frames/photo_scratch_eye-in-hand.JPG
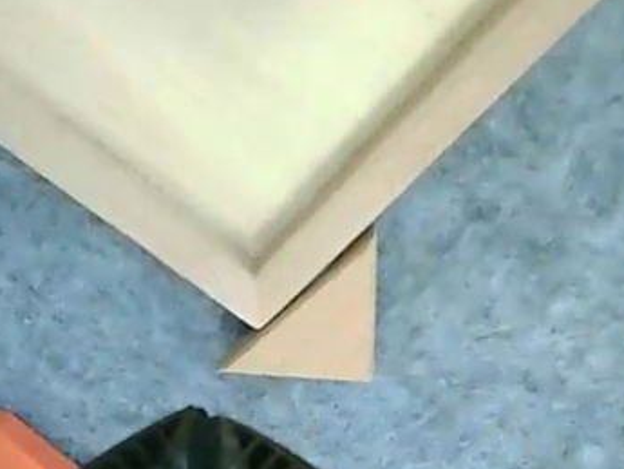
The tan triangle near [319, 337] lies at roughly 0.173 m from the camera.
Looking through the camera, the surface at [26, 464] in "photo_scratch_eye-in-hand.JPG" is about 0.198 m away.
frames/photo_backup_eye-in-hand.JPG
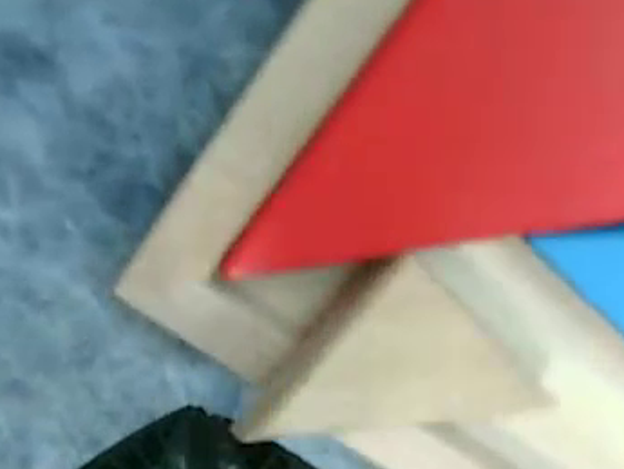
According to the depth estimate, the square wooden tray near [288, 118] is 0.109 m from the camera.
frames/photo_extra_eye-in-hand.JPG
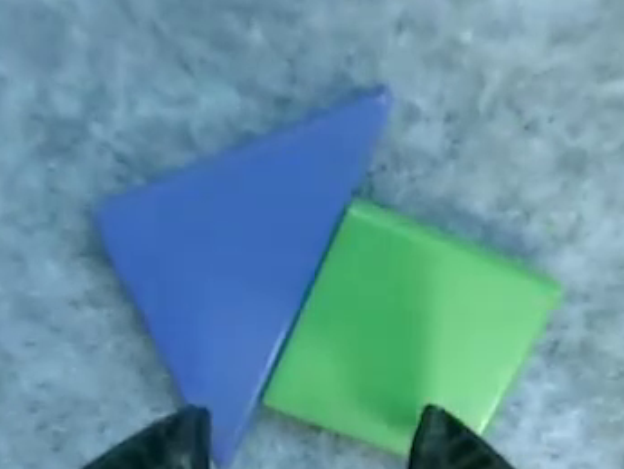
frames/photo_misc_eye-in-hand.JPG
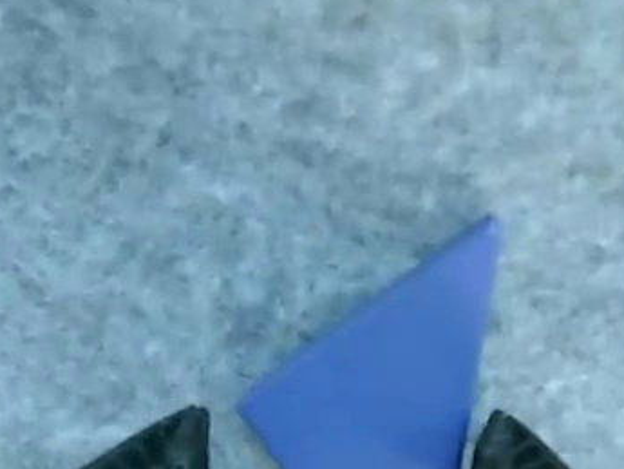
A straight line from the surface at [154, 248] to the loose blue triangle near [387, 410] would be 0.044 m long.
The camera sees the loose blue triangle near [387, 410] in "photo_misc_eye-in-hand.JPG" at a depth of 0.116 m.
